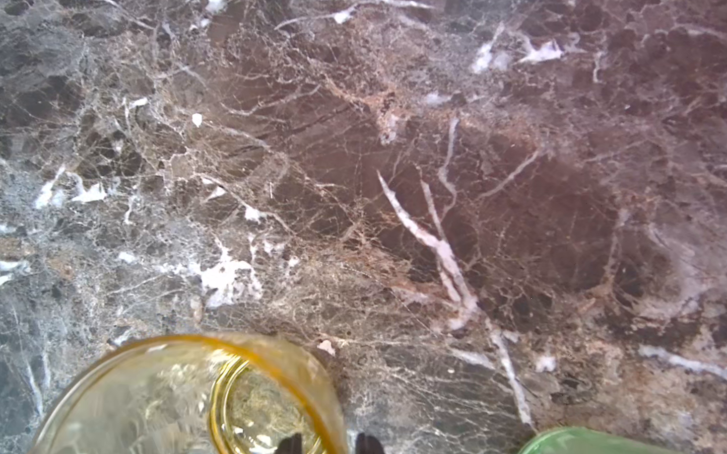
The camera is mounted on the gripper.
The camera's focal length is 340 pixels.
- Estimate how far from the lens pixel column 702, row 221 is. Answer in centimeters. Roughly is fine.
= 17
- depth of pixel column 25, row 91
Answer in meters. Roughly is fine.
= 0.19
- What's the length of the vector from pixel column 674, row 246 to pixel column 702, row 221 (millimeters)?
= 17
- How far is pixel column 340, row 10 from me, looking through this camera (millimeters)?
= 197
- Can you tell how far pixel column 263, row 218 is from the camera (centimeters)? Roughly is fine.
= 17
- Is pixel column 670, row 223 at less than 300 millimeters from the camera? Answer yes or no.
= yes
